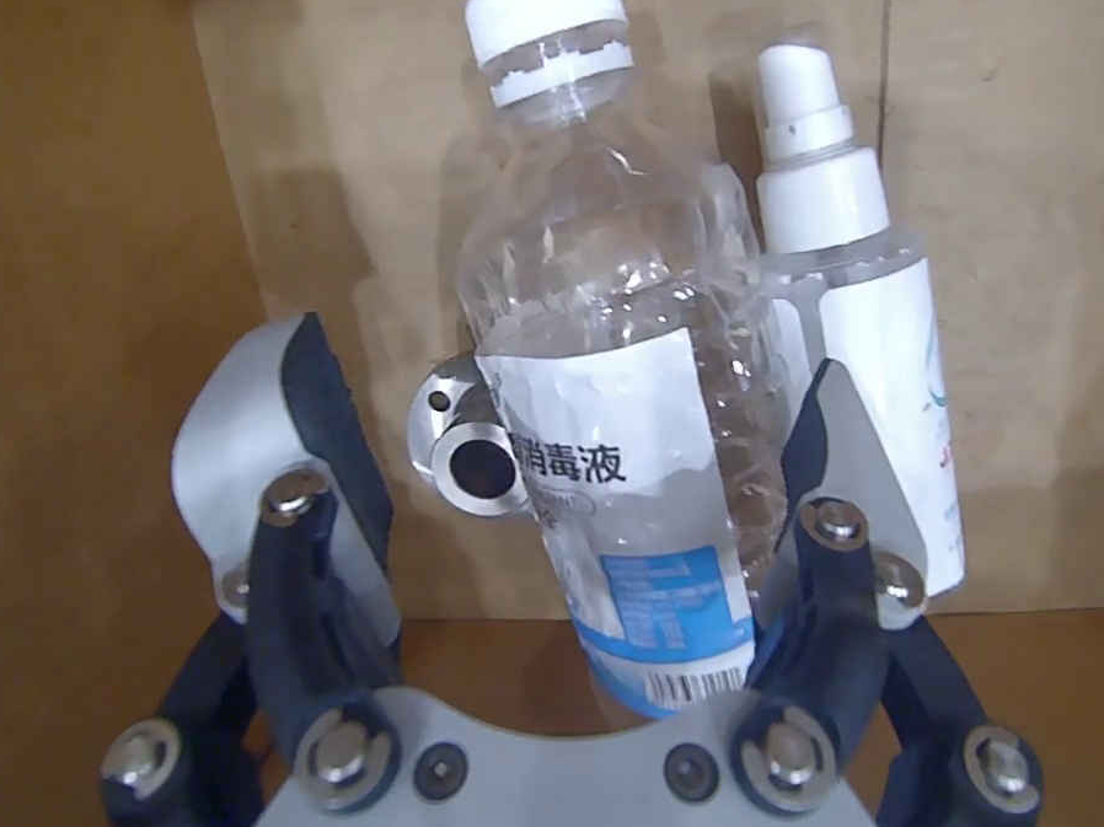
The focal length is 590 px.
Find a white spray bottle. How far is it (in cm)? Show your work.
Location: (847, 282)
Opposite edges: (779, 331), (933, 308)
Apparent size = √((933 - 779)² + (331 - 308)²) = 156 px
Actual size ≈ 3.4 cm
Depth = focal length × actual size / apparent size = 590 × 3.4 / 156 = 12.9 cm
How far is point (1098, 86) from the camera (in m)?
0.14
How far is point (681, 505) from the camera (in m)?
0.11
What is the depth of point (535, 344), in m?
0.11
